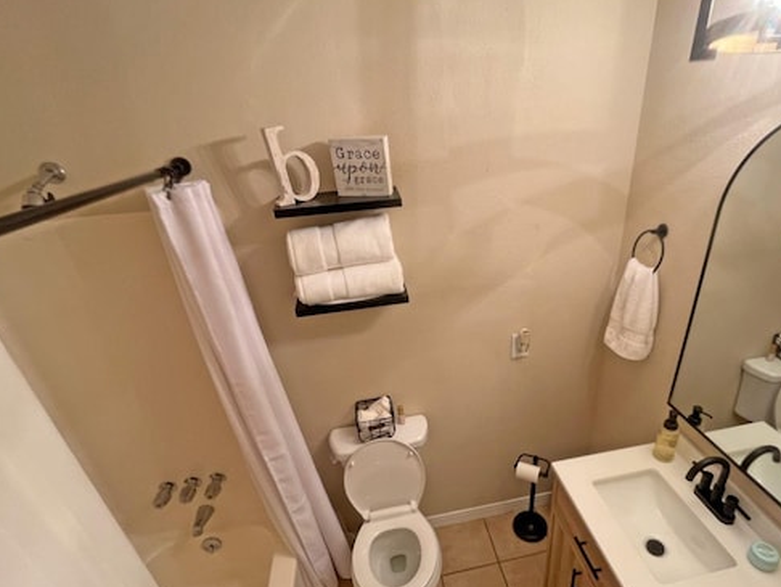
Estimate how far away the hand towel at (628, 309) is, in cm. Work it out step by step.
Opposite edges: (646, 265), (623, 359)
Real size: about 36.6 cm
Size in pixels = sqrt((646 - 623)^2 + (359 - 265)^2) = 97 px
Focal length: about 420 px
Depth = focal length * real size / size in pixels = 420 * 36.6 / 97 = 158.5 cm
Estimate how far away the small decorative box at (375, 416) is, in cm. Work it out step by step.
Opposite edges: (371, 397), (379, 439)
Real size: about 17.4 cm
Size in pixels = sqrt((379 - 371)^2 + (439 - 397)^2) = 43 px
Depth = focal length * real size / size in pixels = 420 * 17.4 / 43 = 170.0 cm
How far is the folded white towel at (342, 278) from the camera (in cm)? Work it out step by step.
Opposite edges: (296, 295), (403, 274)
Real size: about 36.0 cm
Size in pixels = sqrt((403 - 296)^2 + (295 - 274)^2) = 109 px
Depth = focal length * real size / size in pixels = 420 * 36.0 / 109 = 138.7 cm
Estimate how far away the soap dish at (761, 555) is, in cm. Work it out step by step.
Opposite edges: (746, 556), (780, 556)
Real size: about 9.0 cm
Size in pixels = 780 - 746 = 34 px
Depth = focal length * real size / size in pixels = 420 * 9.0 / 34 = 111.2 cm
